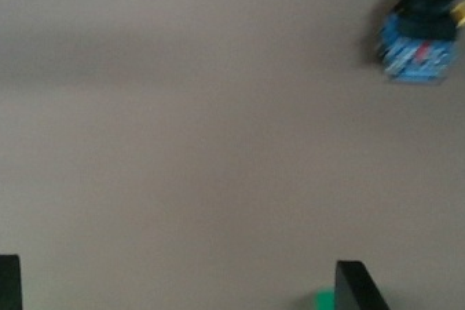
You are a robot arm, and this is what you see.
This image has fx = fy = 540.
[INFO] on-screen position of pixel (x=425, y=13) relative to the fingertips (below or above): Above.
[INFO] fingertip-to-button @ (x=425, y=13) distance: 198 mm.
